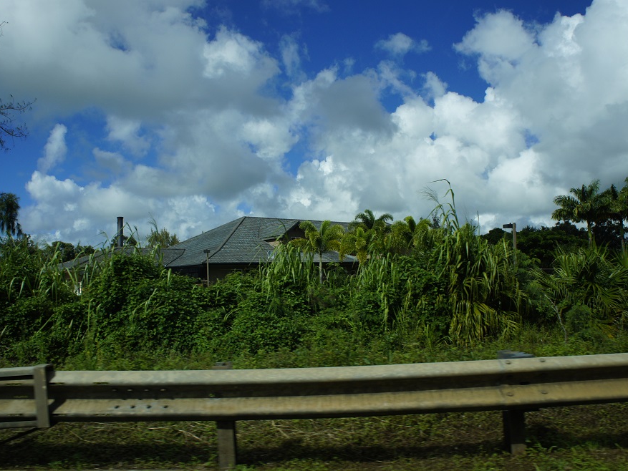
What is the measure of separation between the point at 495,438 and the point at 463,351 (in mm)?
1642

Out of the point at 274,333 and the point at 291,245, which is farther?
the point at 291,245

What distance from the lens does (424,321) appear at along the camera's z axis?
7943 mm

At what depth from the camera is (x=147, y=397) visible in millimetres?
4276

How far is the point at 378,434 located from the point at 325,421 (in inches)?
21.0

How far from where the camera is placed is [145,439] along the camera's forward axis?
497cm

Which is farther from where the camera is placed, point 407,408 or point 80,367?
point 80,367

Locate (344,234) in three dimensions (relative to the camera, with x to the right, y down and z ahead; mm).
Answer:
(2273, -74, 42103)

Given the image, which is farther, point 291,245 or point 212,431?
point 291,245

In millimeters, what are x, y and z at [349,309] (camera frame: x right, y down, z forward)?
(533, 1105, 8486)

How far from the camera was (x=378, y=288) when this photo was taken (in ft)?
27.8

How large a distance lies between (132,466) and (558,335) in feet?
20.1

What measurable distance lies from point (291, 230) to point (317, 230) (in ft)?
8.91

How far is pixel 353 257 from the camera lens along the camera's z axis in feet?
142

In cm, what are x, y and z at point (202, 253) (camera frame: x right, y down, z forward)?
(-772, 127, 3935)

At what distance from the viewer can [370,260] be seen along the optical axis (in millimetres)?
9504

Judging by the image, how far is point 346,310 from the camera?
337 inches

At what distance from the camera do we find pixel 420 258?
8.72 metres

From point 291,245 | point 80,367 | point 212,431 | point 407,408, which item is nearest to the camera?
point 407,408

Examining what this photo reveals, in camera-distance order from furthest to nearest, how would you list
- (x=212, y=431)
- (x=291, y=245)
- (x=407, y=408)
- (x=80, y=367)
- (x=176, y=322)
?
(x=291, y=245), (x=176, y=322), (x=80, y=367), (x=212, y=431), (x=407, y=408)

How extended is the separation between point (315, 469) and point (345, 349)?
223cm

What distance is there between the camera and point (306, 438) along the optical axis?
192 inches

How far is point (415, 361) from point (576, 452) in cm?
189
